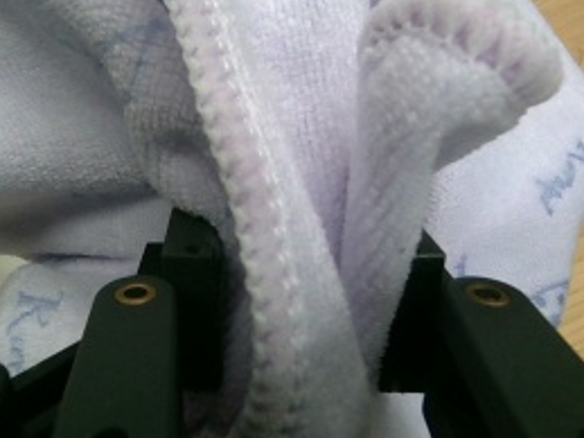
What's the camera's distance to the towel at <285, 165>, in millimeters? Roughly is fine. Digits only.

72

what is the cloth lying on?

the cloth is on a light wood-coloured surface.

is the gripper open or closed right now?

it's partly open, with fabric bunched up between its two fingers.

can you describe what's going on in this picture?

a black two-fingered gripper is up close to a pale, whitish-lavender cloth with stitched edges and some blue markings on it. the cloth is folded and crumpled, and part of it sits between the fingers. a bit of light wood-coloured surface shows at the right side.

